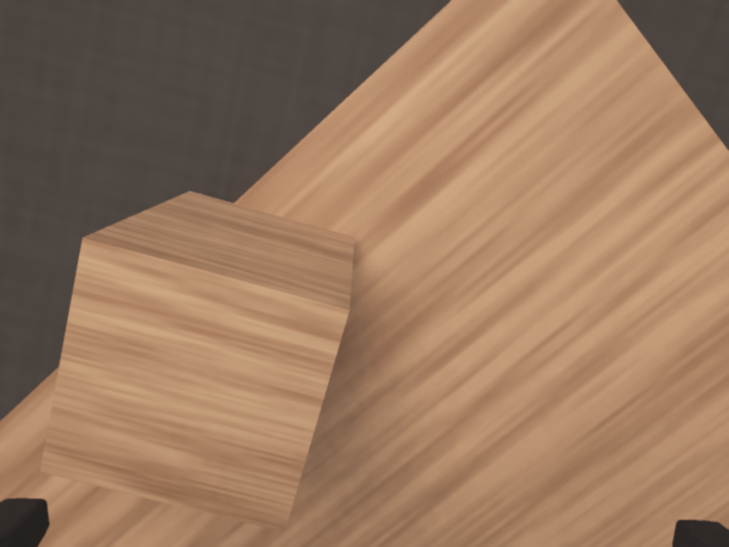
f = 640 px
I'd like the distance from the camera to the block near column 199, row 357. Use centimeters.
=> The distance between the lens and the block near column 199, row 357 is 11.8 cm.
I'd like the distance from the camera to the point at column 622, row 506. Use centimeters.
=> The distance between the lens and the point at column 622, row 506 is 20.6 cm.
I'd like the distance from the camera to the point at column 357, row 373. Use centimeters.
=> The distance between the lens and the point at column 357, row 373 is 19.5 cm.
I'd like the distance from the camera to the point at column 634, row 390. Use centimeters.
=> The distance between the lens and the point at column 634, row 390 is 19.7 cm.
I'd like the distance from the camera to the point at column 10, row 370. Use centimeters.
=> The distance between the lens and the point at column 10, row 370 is 19.5 cm.
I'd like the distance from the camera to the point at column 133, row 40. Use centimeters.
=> The distance between the lens and the point at column 133, row 40 is 17.2 cm.
